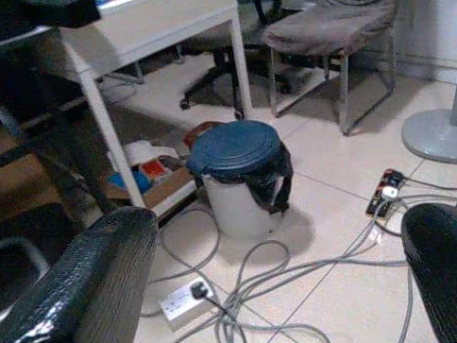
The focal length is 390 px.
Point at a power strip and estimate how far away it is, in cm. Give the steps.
Position in the image: (181, 307)
Opposite edges: (180, 288), (197, 317)
Apparent size = sqrt((197 - 180)^2 + (317 - 288)^2) = 34 px
True size ≈ 8.5 cm
Distance from the camera = focal length * true size / apparent size = 390 * 8.5 / 34 = 97.5 cm
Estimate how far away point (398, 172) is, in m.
1.27
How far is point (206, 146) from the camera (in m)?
1.04
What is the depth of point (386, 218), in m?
1.15
